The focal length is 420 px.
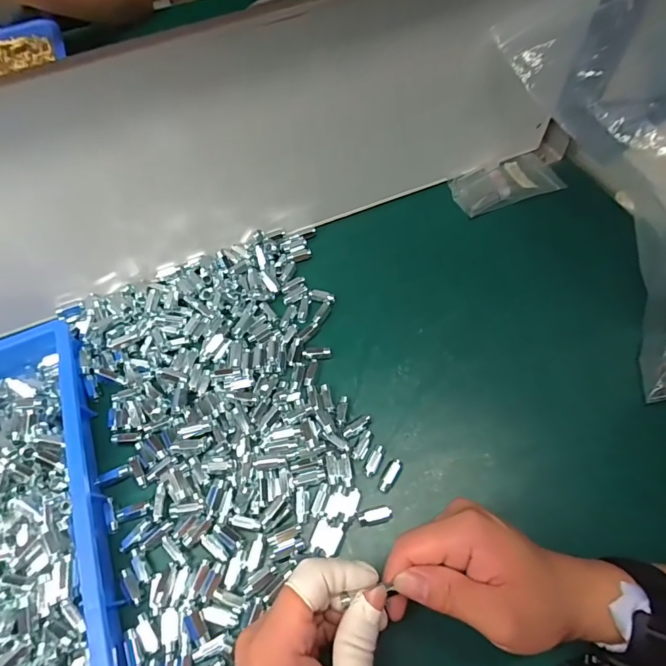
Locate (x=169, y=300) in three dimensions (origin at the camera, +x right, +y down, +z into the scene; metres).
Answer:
(-0.173, -0.034, 0.446)

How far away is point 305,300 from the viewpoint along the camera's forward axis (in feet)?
1.435

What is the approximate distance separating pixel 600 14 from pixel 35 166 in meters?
0.540

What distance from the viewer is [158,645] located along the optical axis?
301 millimetres

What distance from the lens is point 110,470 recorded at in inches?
14.40

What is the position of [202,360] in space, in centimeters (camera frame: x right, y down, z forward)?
(-12.8, 2.7, 41.2)

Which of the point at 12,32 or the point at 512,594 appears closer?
the point at 512,594

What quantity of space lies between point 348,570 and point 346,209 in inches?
14.98

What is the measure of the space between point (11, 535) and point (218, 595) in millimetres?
169

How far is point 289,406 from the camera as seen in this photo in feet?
1.259

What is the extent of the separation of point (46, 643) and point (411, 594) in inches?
9.95

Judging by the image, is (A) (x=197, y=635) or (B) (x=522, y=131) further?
(B) (x=522, y=131)

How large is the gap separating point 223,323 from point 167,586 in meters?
0.231

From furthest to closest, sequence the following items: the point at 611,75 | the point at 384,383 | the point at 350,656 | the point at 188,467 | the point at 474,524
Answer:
the point at 611,75
the point at 384,383
the point at 188,467
the point at 474,524
the point at 350,656

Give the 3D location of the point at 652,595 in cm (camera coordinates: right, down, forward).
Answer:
(18.9, 15.6, 24.9)

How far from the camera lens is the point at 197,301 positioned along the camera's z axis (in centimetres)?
44.3

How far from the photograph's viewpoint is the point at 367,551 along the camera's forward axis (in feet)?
1.091

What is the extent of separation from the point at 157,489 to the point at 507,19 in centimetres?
50.5

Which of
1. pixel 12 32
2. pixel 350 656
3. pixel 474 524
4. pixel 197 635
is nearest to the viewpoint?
pixel 350 656

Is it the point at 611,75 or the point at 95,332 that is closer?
the point at 95,332

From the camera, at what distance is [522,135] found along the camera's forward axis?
507 mm

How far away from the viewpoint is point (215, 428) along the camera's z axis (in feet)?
1.231

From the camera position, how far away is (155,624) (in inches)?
12.12
